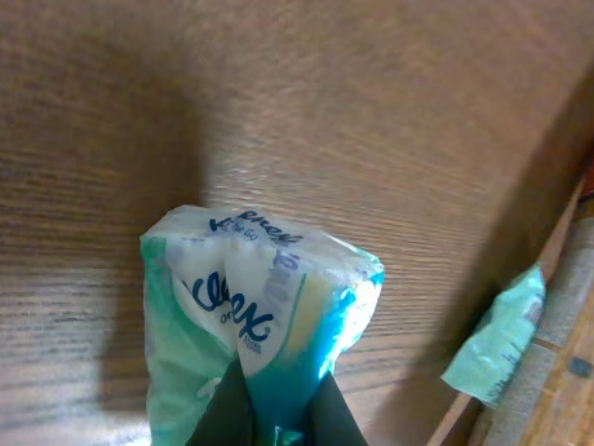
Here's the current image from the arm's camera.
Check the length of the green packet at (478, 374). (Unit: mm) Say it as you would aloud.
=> eighty millimetres
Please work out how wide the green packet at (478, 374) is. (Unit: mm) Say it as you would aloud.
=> twenty-nine millimetres
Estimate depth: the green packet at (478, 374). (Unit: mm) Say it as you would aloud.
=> two hundred thirty-six millimetres
